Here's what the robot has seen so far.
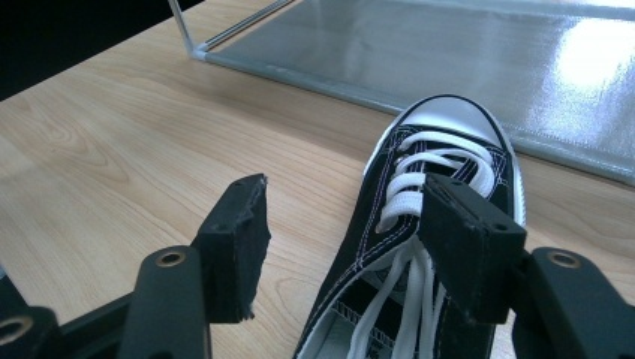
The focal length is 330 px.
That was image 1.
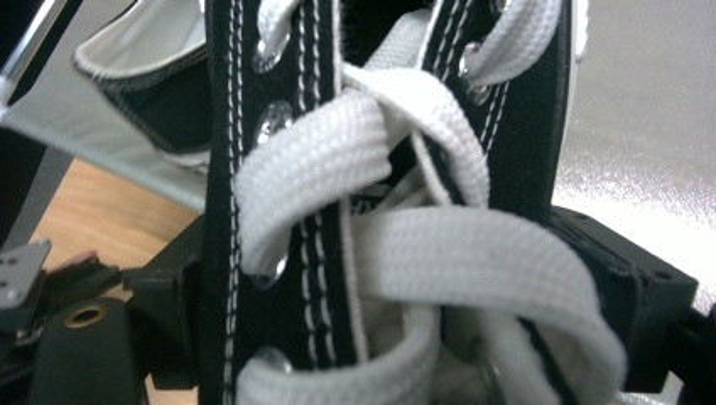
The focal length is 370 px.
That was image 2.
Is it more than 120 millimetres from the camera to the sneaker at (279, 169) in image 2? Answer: no
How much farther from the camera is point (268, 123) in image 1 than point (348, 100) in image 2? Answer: 252 millimetres
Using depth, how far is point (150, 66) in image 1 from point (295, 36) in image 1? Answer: 195 millimetres
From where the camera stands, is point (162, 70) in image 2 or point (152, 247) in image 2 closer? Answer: point (162, 70) in image 2
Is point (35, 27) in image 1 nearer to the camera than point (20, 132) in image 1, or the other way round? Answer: point (20, 132) in image 1
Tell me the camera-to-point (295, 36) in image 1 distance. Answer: 418 millimetres
